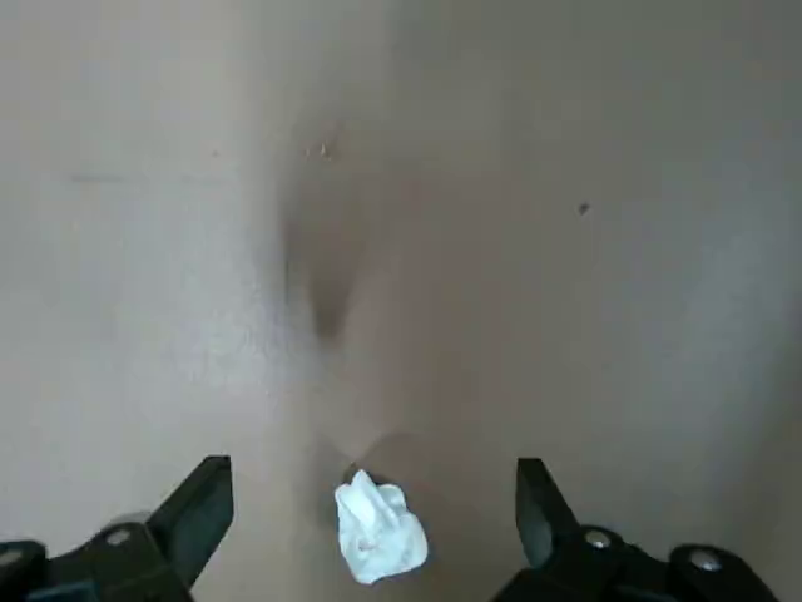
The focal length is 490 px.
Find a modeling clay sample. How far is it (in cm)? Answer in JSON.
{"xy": [380, 531], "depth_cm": 20.7}
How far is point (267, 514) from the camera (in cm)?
22.0
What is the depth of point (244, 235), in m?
0.188
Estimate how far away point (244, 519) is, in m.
0.221
